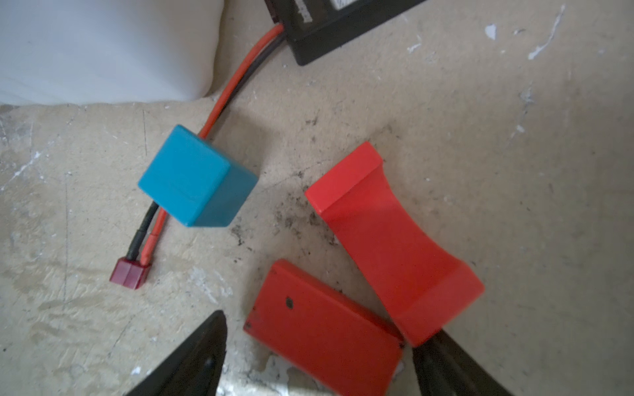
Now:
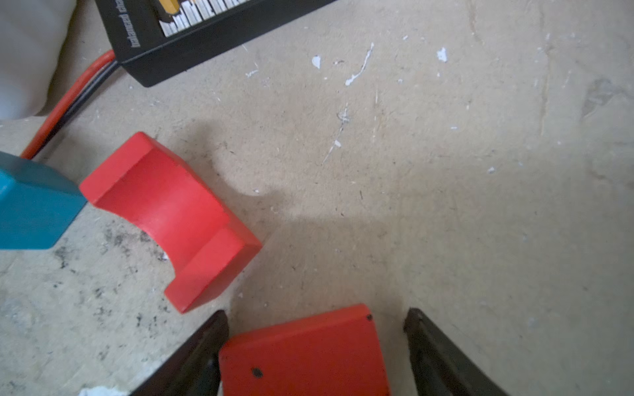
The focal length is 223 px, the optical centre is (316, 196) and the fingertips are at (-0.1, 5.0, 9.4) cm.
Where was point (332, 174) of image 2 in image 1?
[515, 163]
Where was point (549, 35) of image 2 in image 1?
out of view
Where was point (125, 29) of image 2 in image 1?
[295, 2]
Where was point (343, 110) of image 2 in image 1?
[526, 89]
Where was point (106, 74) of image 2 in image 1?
[268, 53]
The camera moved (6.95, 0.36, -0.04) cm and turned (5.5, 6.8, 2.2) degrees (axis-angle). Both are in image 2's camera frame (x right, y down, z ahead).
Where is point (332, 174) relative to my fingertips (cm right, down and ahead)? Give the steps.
Same point in image 1: (515, 163)
Lens distortion: small
With the camera's turn undone = (515, 163) rotated by (-5.5, -6.8, -2.2) degrees = (469, 180)
Disparity in x = 469 - 332 = 137 px
Pixels from centre = 469 - 316 = 153 px
Depth = (focal length · move right - pixels from centre · move ahead) / disparity = (223 · 6.95 - 153 · (-0.04)) / 137 = (1549.85 - (-6.12)) / 137 = 1555.97 / 137 = 11.4 cm
Right of the camera = (x - centre x) · depth / focal length = (332 - 316) · 11.4 / 223 = 0.8 cm
Down from the camera = (y - centre y) · depth / focal length = (174 - 196) · 11.4 / 223 = -1.1 cm
Offset = (right, down, depth) - fingertips = (0.8, -1.1, 11.4) - (-0.1, 5.0, 9.4) = (0.9, -6.1, 2.0) cm
Between the fingers? no
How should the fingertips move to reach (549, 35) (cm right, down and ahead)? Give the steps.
Same point in image 1: out of view, so can't triangulate
Estimated depth ≈ 13.0 cm
Right of the camera ≈ 13.6 cm
Down from the camera ≈ -8.8 cm
Offset = (right, down, depth) - fingertips = (13.6, -8.8, 13.0) - (-0.1, 5.0, 9.4) = (13.7, -13.8, 3.6) cm
Between the fingers? no
